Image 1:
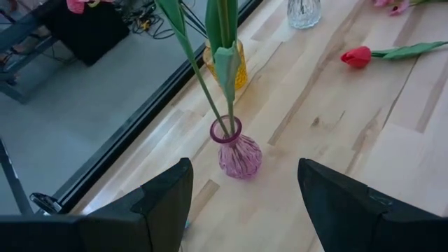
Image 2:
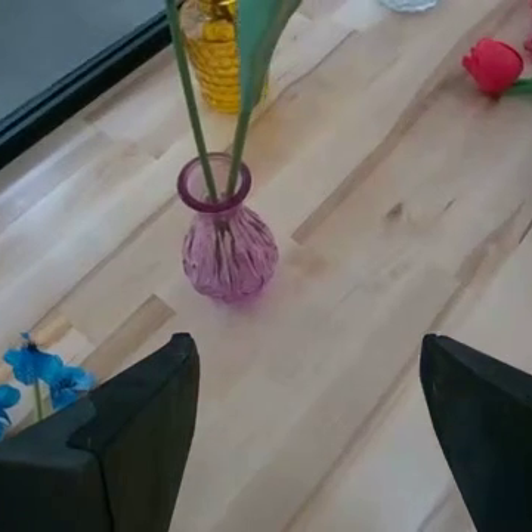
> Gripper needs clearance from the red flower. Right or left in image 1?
left
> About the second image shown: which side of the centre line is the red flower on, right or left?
right
